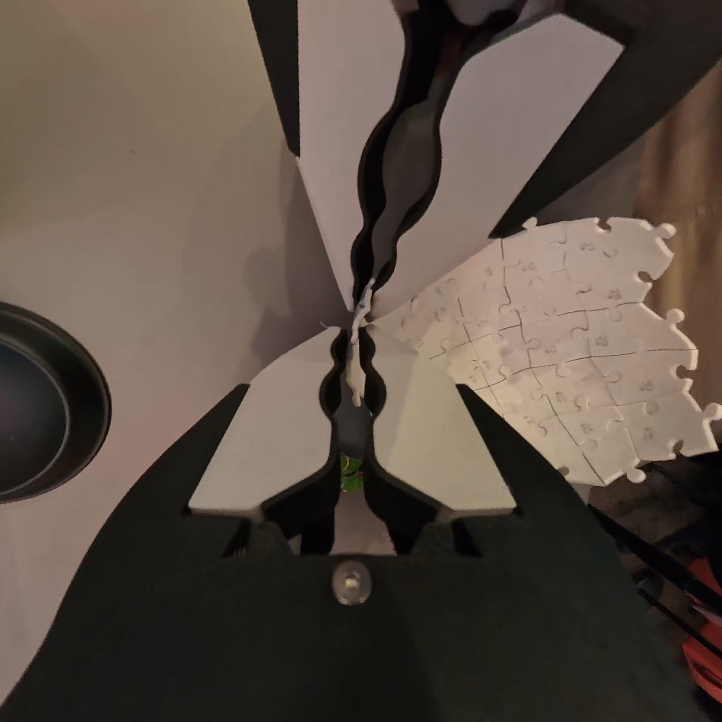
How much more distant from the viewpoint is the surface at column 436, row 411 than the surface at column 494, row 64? The surface at column 436, row 411 is farther by 0.9 inches.
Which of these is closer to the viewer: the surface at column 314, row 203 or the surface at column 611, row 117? The surface at column 611, row 117.
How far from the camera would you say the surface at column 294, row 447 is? 3.0 inches, roughly.
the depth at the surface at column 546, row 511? The camera is 2.5 inches from the surface at column 546, row 511.
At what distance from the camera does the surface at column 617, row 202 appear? I'd say 8.0 inches.
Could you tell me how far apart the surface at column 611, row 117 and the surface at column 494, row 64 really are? approx 1.0 inches
